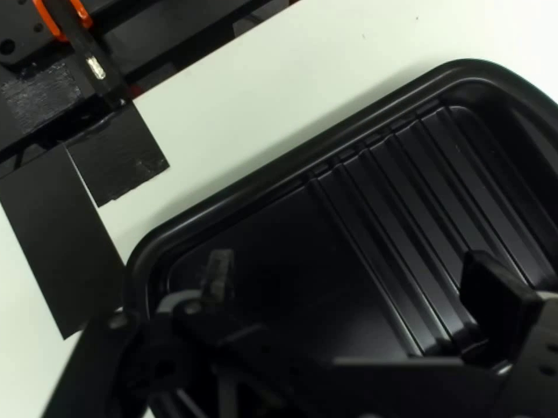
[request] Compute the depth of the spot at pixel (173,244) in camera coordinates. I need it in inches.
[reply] Its depth is about 8.8 inches.
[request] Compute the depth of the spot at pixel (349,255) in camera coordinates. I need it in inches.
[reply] Its depth is about 9.5 inches.
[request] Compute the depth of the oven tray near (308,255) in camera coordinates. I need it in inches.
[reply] Its depth is about 9.5 inches.
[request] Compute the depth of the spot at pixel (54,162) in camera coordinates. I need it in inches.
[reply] Its depth is about 10.1 inches.
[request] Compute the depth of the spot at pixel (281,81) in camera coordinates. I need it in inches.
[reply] Its depth is about 10.3 inches.
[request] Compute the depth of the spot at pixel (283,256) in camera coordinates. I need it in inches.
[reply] Its depth is about 9.5 inches.
